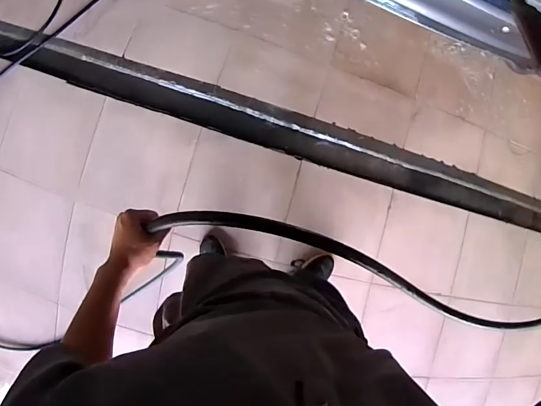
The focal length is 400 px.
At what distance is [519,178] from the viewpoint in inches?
63.84

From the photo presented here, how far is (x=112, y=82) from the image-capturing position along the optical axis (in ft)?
4.319

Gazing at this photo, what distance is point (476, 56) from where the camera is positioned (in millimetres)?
1462

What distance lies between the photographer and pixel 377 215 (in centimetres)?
148.4

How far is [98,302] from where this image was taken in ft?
1.516

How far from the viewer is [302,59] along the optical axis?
4.660 feet

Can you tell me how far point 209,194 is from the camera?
138.3 centimetres

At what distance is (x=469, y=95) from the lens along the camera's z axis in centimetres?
150.5

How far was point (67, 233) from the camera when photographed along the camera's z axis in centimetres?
123.2
